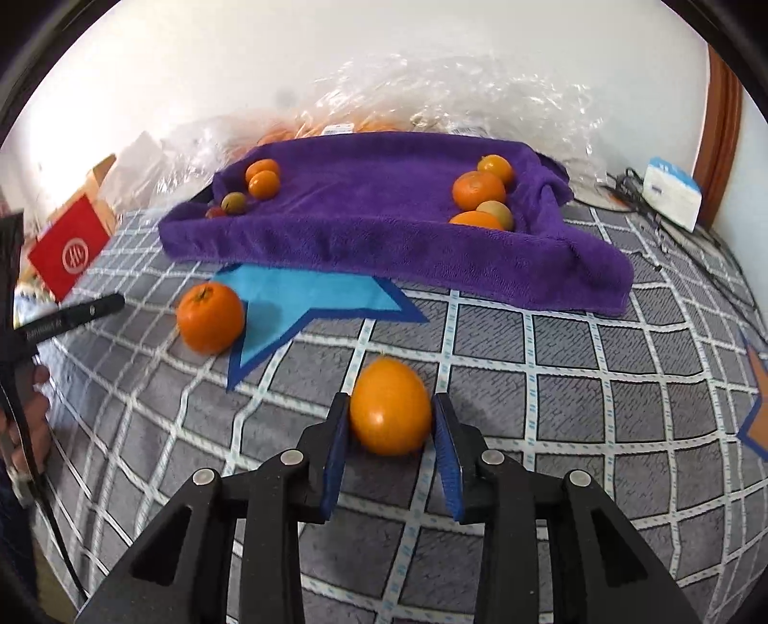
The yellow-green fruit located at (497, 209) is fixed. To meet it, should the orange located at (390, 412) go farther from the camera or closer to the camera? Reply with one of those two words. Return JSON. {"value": "farther"}
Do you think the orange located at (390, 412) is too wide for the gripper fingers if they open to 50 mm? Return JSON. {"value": false}
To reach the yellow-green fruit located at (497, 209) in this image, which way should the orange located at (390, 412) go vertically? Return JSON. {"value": "up"}
